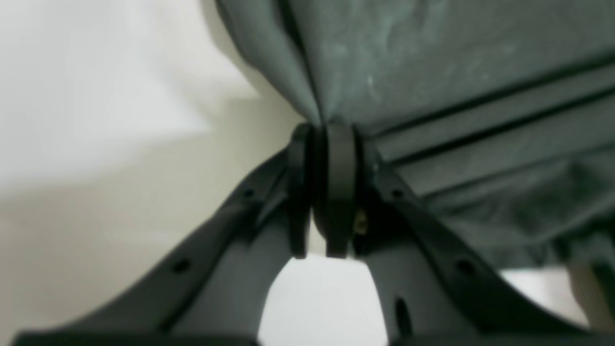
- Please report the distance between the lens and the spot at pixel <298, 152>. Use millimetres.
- 92 millimetres
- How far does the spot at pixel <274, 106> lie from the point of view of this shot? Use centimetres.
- 15.1 centimetres
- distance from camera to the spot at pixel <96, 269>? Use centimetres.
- 16.5 centimetres
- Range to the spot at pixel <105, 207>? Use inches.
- 6.4 inches
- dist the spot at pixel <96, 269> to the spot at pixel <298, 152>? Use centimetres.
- 13.7 centimetres
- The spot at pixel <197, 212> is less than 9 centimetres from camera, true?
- no
